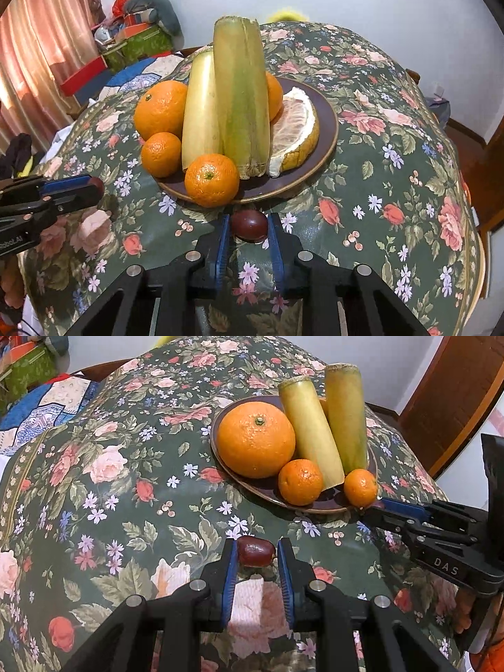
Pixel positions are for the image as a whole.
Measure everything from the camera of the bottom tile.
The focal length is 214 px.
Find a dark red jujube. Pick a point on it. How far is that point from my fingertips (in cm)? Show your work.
Where the fingertips would meet: at (258, 546), depth ~ 13.1 cm
Dark red jujube: at (254, 554), depth ~ 12.3 cm
Ahead = object depth - fingertip depth = 12.3 - 13.1 = -0.8 cm
Right of the fingertips ~ -0.3 cm
Down from the fingertips ~ 0.3 cm
Distance = sqrt(ahead**2 + right**2 + down**2) = sqrt((-0.8)**2 + (-0.3)**2 + 0.3**2) = 0.9 cm
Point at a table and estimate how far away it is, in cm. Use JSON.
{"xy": [120, 493], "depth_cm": 15.1}
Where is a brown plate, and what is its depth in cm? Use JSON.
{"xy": [224, 461], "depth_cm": 17.3}
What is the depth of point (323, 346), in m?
1.268
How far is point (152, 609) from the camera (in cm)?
6.2
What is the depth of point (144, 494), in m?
0.159
